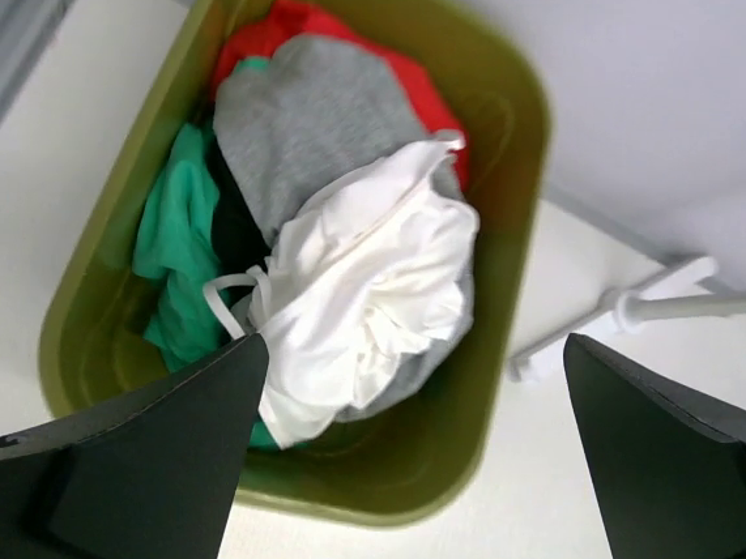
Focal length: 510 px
the grey knit garment at column 302, row 122 horizontal side vs hand	Left
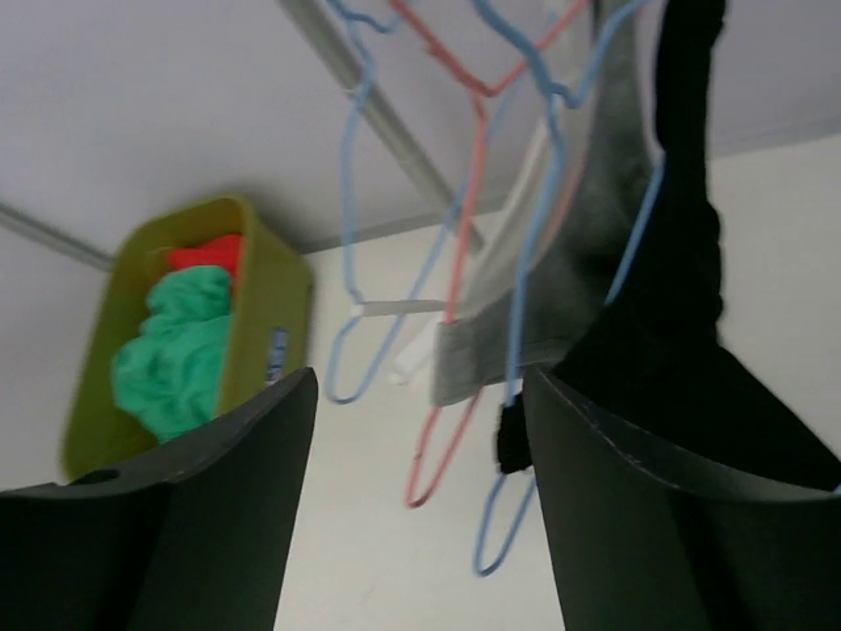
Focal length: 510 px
the grey garment at column 570, row 279 horizontal side vs hand	Right
